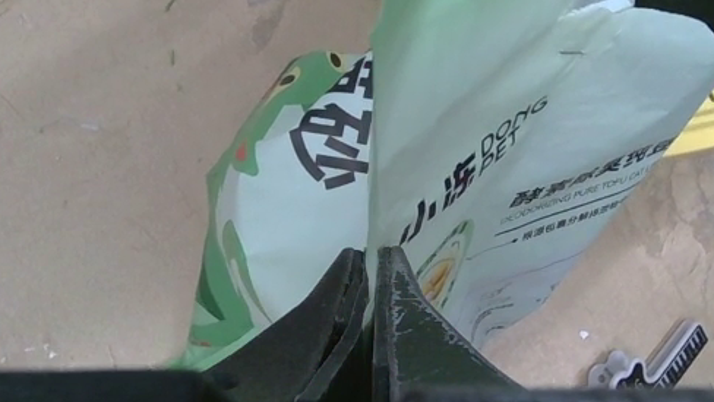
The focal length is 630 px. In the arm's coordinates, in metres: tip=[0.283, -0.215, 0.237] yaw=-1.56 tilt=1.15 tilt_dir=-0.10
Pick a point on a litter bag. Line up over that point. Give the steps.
Litter bag: at (539, 86)
Going straight down, the gripper lands at: (300, 316)
Offset right in the image ≈ 0.047 m
Offset up in the image ≈ 0.051 m
Image right, in the arm's axes = (cos(yaw), sin(yaw)) = (cos(-1.56), sin(-1.56)) = (0.011, -1.000)
Image up, in the arm's axes = (-sin(yaw), cos(yaw)) = (1.000, 0.011)
Move = offset right × image right + offset up × image up = 0.047 × (0.011, -1.000) + 0.051 × (1.000, 0.011) = (0.052, -0.046) m
Target = tip + move = (0.283, -0.215) + (0.052, -0.046) = (0.335, -0.261) m
Length of the move = √(0.052² + (-0.046)²) = 0.069 m
Lined up already (within 0.02 m)? 0.069 ≥ 0.02, so no
